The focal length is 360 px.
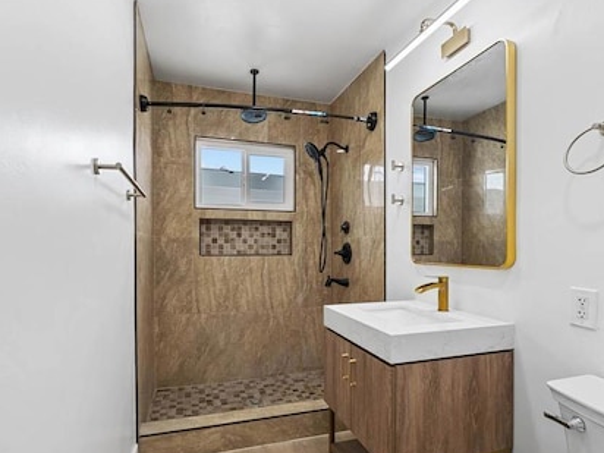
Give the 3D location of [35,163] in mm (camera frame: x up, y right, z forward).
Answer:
(125, -540, 747)

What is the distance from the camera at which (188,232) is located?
288cm

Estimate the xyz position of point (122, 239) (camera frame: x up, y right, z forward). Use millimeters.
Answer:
(-65, -790, 1599)

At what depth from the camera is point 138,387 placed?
1.96 m

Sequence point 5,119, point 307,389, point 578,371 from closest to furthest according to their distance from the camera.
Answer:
point 5,119, point 578,371, point 307,389

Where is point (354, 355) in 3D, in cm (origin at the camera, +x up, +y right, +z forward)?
(-56, 23, 154)

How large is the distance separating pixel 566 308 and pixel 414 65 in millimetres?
1485

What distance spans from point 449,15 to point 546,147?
2.72ft

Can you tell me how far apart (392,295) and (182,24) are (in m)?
2.02

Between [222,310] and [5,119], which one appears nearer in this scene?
[5,119]

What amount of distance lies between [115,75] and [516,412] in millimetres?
2071

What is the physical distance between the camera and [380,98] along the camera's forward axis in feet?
7.96

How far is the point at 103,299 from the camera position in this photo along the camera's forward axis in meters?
1.27

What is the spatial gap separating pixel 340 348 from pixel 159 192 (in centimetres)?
190

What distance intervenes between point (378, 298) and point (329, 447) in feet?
3.06

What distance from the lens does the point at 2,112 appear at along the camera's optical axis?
619 millimetres

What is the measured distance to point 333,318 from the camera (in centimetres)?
176

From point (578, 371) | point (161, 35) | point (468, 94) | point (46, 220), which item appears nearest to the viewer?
point (46, 220)

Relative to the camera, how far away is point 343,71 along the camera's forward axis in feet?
8.88

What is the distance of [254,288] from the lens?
120 inches

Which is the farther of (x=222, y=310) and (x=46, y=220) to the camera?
(x=222, y=310)

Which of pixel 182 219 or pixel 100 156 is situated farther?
pixel 182 219

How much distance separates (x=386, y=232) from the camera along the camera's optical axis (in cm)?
232
